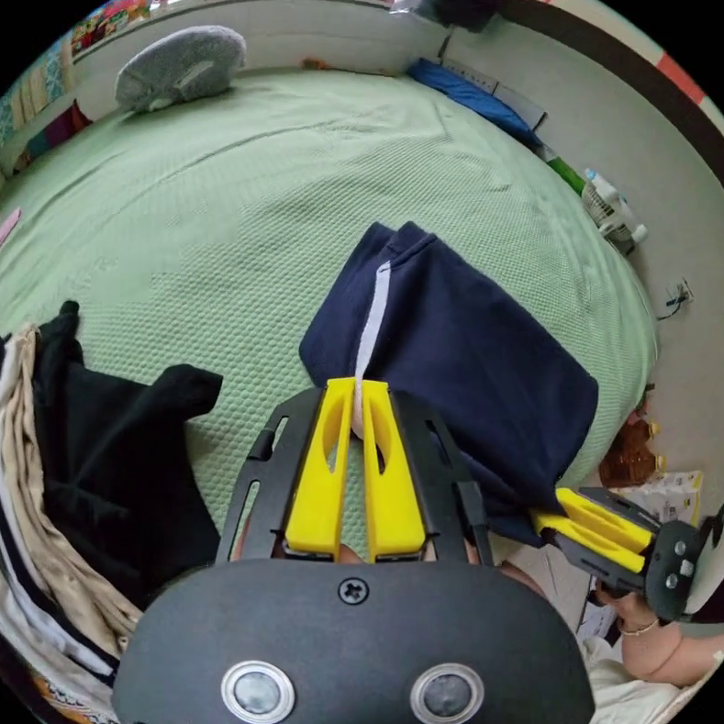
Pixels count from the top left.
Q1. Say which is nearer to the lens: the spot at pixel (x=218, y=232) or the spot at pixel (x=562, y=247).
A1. That's the spot at pixel (x=218, y=232).

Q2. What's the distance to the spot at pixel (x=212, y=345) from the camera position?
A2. It's about 22.7 cm away.

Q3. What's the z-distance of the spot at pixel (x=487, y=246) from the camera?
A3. 35.9 cm or so.

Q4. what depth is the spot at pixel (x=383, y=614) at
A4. Around 3.6 cm.

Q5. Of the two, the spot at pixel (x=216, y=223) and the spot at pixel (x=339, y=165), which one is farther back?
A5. It's the spot at pixel (x=339, y=165).

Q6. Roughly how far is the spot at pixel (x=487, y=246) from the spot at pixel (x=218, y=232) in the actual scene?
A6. It comes to 37.8 cm.

